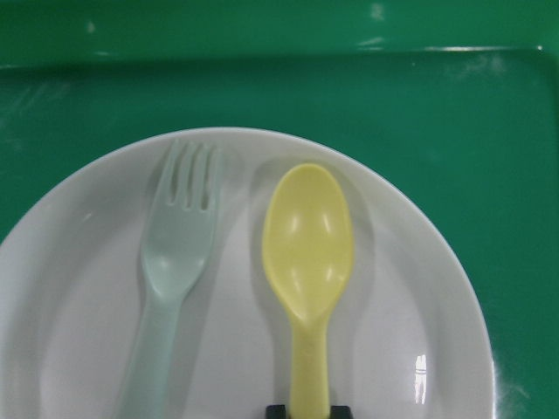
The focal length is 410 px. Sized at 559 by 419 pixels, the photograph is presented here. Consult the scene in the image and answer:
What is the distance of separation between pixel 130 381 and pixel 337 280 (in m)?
0.086

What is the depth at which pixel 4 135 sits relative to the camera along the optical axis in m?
0.164

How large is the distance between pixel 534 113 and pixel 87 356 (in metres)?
0.203

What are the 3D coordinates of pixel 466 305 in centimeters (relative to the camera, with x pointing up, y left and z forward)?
(-3.3, -6.6, 14.2)

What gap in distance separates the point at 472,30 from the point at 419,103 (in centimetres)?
3.5

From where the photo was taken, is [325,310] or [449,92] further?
[449,92]

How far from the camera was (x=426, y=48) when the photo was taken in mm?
167

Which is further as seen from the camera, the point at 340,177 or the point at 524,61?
the point at 524,61

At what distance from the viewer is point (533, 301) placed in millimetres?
164

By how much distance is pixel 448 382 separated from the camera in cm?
14.8

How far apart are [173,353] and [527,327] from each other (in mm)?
141

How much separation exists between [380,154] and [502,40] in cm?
6.9

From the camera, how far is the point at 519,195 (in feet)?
0.542

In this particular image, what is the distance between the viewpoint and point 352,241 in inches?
5.88

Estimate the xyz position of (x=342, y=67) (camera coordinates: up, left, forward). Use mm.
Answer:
(59, -26, 166)

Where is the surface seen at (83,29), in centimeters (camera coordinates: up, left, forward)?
(6.9, 7.4, 15.3)

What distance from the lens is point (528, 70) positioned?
0.549 feet

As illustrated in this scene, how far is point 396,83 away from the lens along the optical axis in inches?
6.55

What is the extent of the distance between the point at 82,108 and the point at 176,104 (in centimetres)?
3.8

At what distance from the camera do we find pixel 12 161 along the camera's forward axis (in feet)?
0.536
